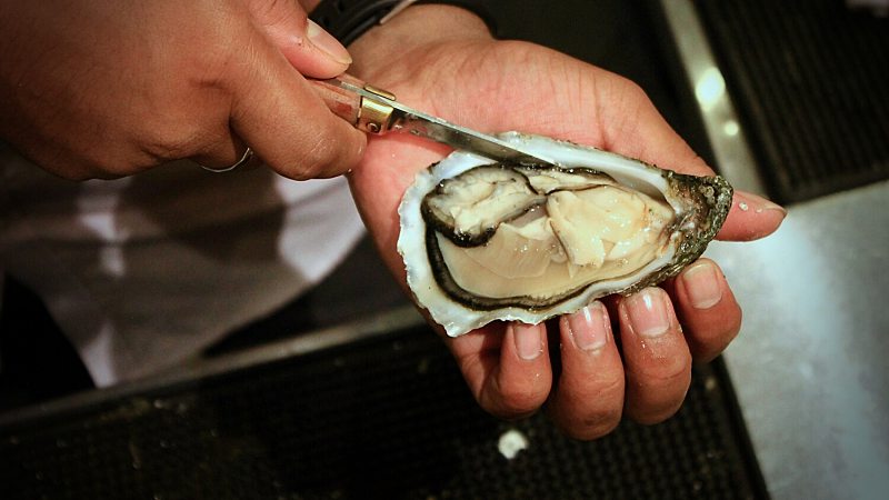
The oyster at 548,232 — how long is it (m)? Round it.
around 0.10 metres
narrower than 0.044 metres, the oyster at 548,232? True or false?
false
camera to the oyster at 548,232 distance pls
I need it in m. Round it.
around 0.29 metres
Checking: how far is the oyster knife at 410,121 from my camera right now (m)? Round it.
around 0.28 metres
